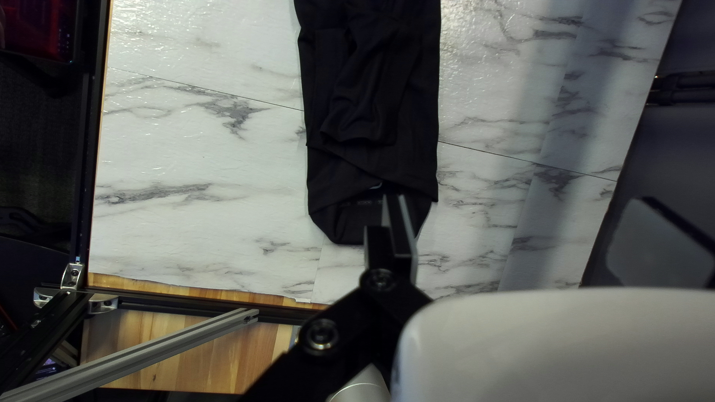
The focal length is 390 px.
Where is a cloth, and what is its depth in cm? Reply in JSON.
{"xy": [368, 39], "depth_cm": 48.1}
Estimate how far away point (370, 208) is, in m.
0.567
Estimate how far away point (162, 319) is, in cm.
56.5
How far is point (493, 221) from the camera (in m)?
0.625
